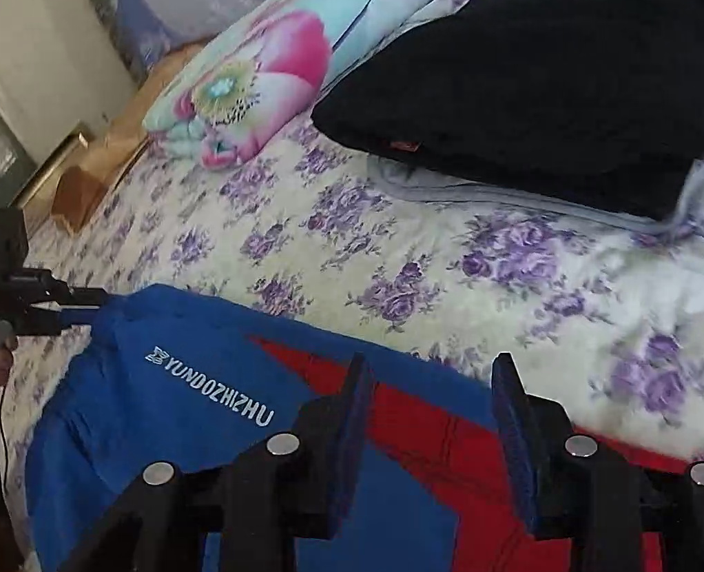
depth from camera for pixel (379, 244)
10.9 inches
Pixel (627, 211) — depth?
6.5 inches
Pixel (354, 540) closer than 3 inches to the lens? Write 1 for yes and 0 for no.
0
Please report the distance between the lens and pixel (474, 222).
9.5 inches
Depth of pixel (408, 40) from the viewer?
10.2 inches
